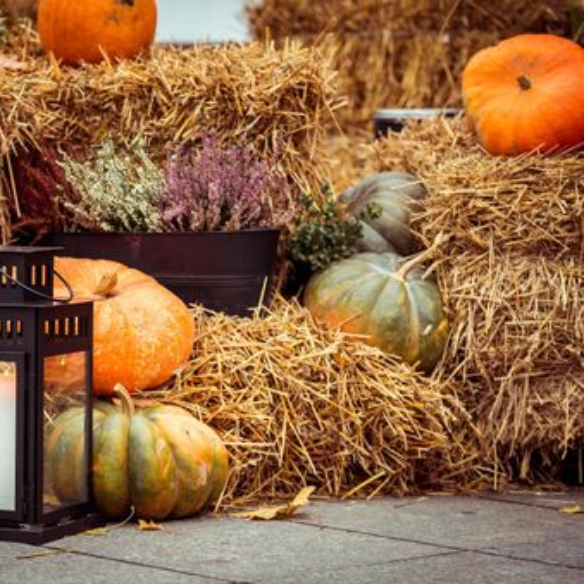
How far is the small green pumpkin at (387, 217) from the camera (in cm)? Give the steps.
Edges: (338, 197), (423, 197)
True size ≈ 29.9 cm
Size in the image = 423 - 338 = 85 px
Focal length ≈ 1660 px
Distance = focal length × true size / size in the image = 1660 × 29.9 / 85 = 583.9 cm
